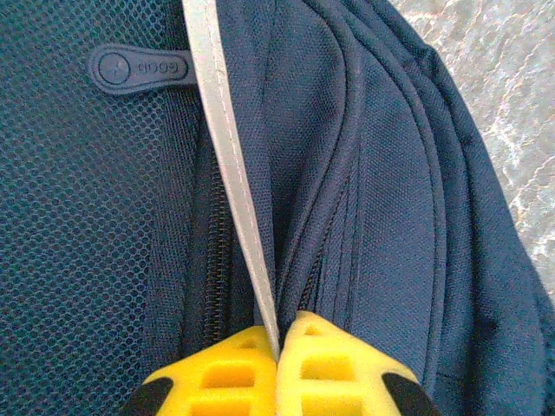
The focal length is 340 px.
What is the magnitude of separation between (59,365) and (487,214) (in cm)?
16.1

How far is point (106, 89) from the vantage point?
110 mm

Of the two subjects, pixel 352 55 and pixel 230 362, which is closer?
pixel 230 362

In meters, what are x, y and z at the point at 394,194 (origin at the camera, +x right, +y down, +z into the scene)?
(0.042, -0.005, 0.118)

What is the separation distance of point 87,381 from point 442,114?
0.162m

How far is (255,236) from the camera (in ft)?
0.268

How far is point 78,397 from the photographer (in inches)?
4.22

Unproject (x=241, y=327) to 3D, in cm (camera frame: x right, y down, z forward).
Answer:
(-1.0, 3.6, 10.3)

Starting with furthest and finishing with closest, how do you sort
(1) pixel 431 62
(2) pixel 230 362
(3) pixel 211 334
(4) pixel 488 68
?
(4) pixel 488 68 → (1) pixel 431 62 → (3) pixel 211 334 → (2) pixel 230 362

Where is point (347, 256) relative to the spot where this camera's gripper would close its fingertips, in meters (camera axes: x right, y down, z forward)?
(0.022, -0.019, 0.015)

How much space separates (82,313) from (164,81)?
80mm

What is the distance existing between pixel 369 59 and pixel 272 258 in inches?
3.44

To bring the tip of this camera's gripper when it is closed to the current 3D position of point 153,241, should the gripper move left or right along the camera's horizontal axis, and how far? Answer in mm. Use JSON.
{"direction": "left", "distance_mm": 41}

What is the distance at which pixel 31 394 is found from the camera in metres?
0.105

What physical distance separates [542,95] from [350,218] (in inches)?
7.05

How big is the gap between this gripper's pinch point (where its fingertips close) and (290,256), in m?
0.022

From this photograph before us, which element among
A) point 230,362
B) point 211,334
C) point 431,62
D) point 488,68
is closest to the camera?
point 230,362

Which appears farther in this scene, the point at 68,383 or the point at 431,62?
the point at 431,62

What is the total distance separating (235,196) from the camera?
78 millimetres

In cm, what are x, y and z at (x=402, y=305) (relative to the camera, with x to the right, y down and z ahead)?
(4.4, 3.3, 11.5)

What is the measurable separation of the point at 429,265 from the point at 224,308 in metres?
0.073

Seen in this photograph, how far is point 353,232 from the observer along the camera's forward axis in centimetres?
11.1

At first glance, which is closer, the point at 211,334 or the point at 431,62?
the point at 211,334

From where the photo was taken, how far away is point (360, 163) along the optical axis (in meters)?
0.117

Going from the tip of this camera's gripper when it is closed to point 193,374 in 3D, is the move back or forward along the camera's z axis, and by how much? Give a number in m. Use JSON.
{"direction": "back", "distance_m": 0.027}

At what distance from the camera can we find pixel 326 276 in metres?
0.102

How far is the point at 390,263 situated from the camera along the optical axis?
4.51 inches
